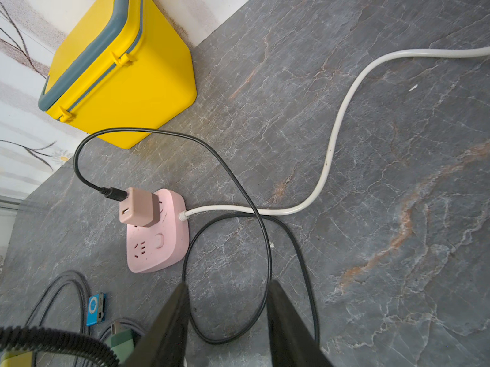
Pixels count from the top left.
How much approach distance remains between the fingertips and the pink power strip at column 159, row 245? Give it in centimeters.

~14.0cm

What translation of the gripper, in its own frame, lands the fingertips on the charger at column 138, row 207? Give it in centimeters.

left: 11.0cm, down: 5.9cm, forward: 15.5cm

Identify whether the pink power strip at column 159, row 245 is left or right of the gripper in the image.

left

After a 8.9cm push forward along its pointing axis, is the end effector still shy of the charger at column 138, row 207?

yes

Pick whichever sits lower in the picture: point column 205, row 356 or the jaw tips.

point column 205, row 356

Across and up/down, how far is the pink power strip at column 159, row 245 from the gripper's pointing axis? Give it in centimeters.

left: 8.5cm, down: 10.4cm

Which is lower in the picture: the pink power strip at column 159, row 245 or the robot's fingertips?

the robot's fingertips

